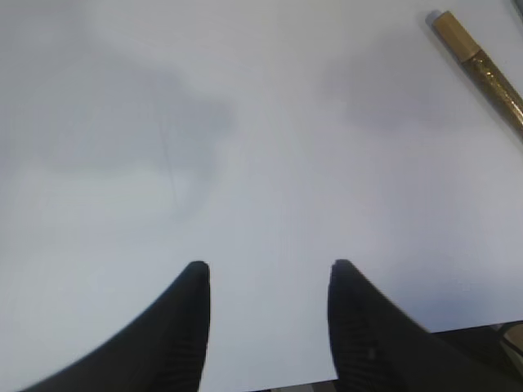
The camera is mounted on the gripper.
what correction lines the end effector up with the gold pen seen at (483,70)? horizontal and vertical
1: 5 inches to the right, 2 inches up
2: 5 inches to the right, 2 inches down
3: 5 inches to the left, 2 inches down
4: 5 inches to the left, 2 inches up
1
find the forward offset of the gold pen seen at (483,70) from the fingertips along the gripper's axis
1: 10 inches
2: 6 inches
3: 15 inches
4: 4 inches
2
